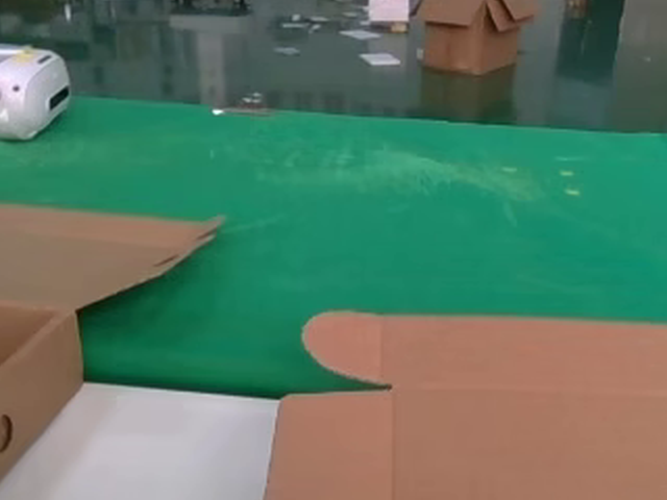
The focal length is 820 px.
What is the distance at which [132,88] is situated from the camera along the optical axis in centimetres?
368.4

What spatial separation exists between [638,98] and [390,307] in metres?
3.283

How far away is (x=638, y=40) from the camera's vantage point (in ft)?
14.423

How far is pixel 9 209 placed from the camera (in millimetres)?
714

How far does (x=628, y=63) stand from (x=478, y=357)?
3.996 metres

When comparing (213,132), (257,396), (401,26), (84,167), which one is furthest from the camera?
(401,26)

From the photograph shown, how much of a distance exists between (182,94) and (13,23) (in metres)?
1.646

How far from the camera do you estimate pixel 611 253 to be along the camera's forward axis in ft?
2.122

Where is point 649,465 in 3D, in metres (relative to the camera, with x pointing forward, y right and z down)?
(0.316, 0.128, 0.087)

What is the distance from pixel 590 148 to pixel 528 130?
85mm

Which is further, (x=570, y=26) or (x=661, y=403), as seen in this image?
(x=570, y=26)

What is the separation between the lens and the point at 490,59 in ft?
12.005

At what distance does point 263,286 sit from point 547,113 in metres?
2.928

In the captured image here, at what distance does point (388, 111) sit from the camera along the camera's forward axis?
3345 mm

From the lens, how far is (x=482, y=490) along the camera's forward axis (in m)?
0.303

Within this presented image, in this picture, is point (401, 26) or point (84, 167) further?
point (401, 26)

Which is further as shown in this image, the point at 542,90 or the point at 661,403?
the point at 542,90

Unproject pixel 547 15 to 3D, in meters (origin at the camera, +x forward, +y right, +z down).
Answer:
(4.869, 1.256, -1.367)

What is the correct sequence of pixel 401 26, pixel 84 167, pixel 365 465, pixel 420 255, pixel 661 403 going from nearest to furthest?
pixel 365 465 → pixel 661 403 → pixel 420 255 → pixel 84 167 → pixel 401 26

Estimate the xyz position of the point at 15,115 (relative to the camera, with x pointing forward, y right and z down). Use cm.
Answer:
(85.7, -31.7, -13.3)

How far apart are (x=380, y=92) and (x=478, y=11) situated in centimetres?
51.9

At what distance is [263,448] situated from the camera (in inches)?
17.55

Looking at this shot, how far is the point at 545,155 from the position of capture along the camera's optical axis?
0.859 meters
